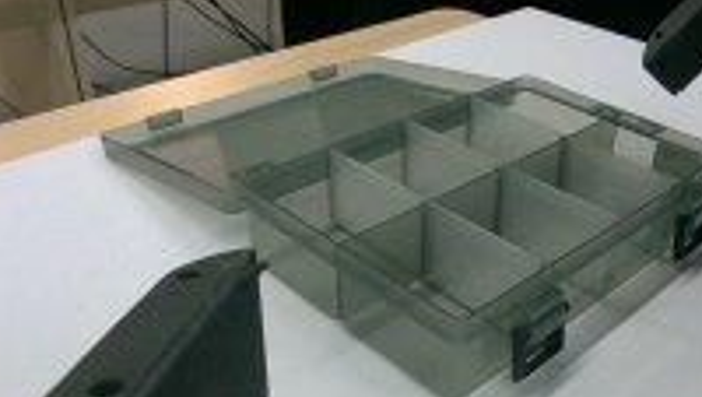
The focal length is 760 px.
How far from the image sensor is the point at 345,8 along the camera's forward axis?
159.0cm

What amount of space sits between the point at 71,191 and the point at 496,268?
228 millimetres

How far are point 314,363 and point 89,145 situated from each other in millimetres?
224

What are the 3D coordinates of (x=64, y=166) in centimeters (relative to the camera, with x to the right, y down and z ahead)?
(-14.9, -1.6, 42.7)

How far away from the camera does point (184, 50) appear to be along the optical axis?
2.380 meters

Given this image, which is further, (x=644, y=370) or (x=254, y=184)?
(x=254, y=184)

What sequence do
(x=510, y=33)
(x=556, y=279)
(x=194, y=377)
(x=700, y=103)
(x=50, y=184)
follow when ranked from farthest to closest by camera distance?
(x=510, y=33), (x=700, y=103), (x=50, y=184), (x=556, y=279), (x=194, y=377)

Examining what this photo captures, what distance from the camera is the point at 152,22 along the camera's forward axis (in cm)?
239.6

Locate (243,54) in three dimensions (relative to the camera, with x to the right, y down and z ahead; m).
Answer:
(-0.307, -0.424, 2.346)

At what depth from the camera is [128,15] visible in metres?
2.343

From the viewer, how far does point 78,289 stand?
0.334 meters

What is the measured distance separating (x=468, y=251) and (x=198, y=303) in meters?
0.225

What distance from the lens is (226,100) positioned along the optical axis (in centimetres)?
49.6

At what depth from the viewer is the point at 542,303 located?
0.872 ft

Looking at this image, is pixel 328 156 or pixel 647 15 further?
pixel 647 15

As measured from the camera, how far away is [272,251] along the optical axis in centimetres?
33.3

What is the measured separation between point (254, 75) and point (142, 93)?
0.269ft

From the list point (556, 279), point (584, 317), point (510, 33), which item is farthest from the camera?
point (510, 33)

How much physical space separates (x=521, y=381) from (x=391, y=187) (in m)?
0.102

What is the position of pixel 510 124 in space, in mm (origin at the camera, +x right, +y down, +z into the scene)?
(84, -38, 391)

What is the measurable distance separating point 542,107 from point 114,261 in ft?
0.774

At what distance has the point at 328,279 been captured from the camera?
11.99 inches

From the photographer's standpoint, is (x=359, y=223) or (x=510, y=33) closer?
(x=359, y=223)
